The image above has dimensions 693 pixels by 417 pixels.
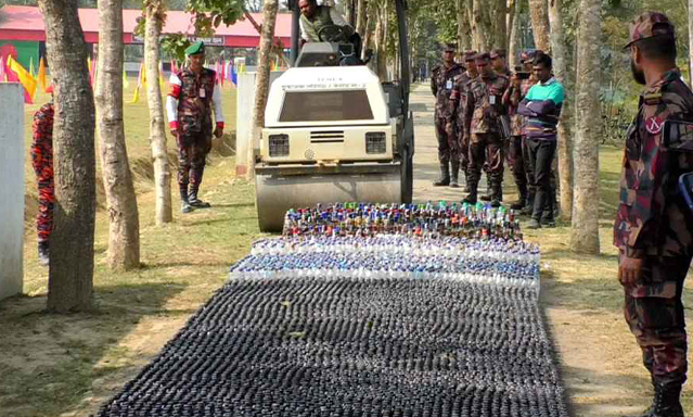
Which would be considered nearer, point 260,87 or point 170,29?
point 260,87

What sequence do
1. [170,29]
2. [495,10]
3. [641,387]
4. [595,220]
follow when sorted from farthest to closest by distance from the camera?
[170,29] → [495,10] → [595,220] → [641,387]

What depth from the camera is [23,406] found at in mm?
6718

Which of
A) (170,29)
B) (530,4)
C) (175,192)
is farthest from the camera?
(170,29)

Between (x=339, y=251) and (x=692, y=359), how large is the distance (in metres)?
3.75

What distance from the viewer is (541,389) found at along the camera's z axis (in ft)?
21.9

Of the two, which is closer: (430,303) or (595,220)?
(430,303)

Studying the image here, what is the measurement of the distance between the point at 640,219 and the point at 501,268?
4.25m

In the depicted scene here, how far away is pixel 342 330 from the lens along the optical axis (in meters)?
8.10

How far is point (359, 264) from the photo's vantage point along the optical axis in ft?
33.6

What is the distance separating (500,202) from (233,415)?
984 centimetres

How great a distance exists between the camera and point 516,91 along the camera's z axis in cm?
1524

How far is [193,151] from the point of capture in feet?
51.1

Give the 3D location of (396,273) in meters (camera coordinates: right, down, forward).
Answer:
(0.43, 0.55, 10.10)

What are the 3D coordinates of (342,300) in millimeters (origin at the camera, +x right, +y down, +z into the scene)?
(-33, 704, 9073)

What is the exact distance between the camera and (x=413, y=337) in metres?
7.92

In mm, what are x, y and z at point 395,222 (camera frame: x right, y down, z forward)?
(483, 134, 11712)

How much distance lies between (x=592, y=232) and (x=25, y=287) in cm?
566

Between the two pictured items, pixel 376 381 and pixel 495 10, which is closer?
pixel 376 381

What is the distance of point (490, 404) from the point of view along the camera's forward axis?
6.36 meters

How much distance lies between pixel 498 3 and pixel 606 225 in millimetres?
14561

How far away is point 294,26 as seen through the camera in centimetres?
1521

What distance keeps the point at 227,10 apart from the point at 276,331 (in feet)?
39.9
